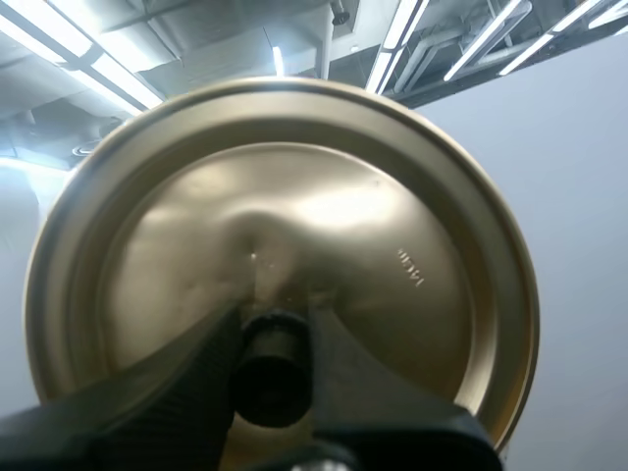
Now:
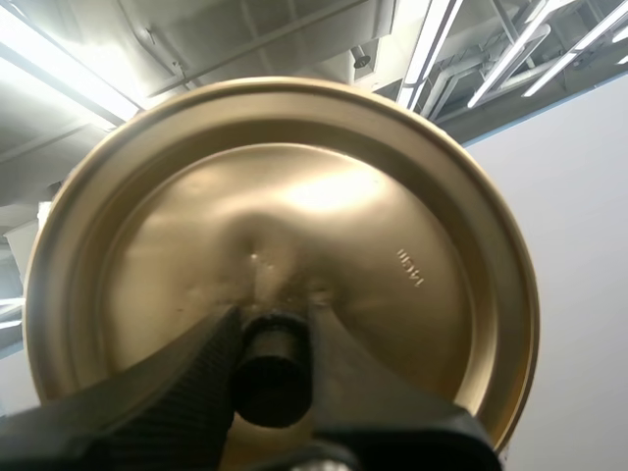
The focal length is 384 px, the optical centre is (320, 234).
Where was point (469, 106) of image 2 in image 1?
[445, 80]
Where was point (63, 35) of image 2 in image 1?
out of view
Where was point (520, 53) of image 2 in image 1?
[500, 29]
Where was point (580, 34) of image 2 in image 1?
[558, 17]
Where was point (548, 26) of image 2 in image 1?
[529, 4]
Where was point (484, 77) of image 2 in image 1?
[462, 50]
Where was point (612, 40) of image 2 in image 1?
[588, 26]
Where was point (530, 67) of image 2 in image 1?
[508, 45]
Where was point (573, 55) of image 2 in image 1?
[550, 37]
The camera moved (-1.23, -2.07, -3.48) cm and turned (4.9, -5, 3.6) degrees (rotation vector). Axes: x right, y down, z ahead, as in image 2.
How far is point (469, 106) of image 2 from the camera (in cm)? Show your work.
Same point in image 1: (445, 80)
Lens distortion: small
With the camera's turn undone = (445, 80) rotated by (-4.9, 5, -3.6) degrees = (470, 104)
Shift in y = 104 − 106 = -2 px, too small to triangulate
Estimated depth ≈ 479.2 cm
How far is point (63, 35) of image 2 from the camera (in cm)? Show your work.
Same point in image 1: out of view, so can't triangulate
Estimated depth ≈ 165.4 cm
